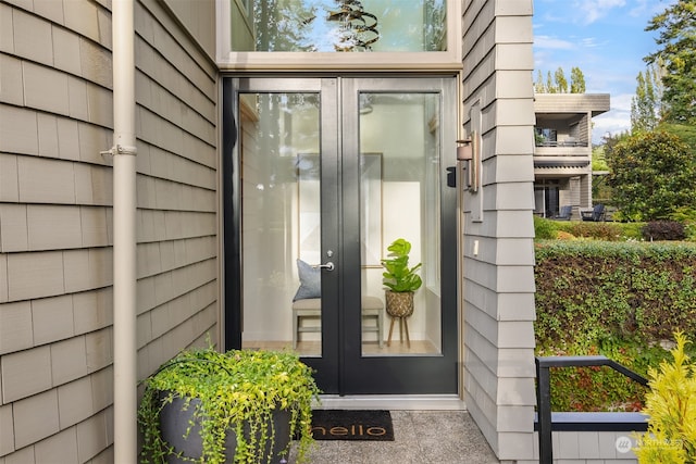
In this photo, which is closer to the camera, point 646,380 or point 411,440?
point 646,380

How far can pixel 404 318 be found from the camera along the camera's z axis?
3.59 m

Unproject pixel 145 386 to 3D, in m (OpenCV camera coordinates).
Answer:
(-0.87, 0.66, 2.16)

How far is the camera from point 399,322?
3.59 metres

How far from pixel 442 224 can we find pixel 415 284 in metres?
0.47

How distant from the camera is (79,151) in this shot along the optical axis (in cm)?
171

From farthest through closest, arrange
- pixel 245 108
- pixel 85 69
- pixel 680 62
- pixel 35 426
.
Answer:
pixel 680 62 → pixel 245 108 → pixel 85 69 → pixel 35 426

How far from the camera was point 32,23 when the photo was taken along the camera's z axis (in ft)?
4.93

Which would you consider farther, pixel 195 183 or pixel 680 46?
pixel 680 46

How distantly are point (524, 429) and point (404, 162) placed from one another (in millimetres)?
1883

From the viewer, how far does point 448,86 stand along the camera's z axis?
354 centimetres

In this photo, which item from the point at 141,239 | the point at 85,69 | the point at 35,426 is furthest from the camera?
the point at 141,239

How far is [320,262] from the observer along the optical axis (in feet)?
11.7

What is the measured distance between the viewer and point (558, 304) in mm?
4000

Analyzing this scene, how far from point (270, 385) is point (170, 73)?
5.27 ft

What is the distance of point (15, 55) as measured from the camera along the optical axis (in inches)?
56.5

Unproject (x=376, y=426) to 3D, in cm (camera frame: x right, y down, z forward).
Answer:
(18, 122, 315)

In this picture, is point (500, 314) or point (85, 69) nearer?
point (85, 69)

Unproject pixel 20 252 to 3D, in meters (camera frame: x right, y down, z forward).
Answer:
(-0.94, 0.06, 1.45)

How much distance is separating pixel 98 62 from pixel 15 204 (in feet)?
2.24

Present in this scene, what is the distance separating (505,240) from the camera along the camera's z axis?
264 centimetres

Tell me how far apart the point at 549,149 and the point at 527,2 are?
17.5 meters

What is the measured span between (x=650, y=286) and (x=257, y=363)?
10.8ft
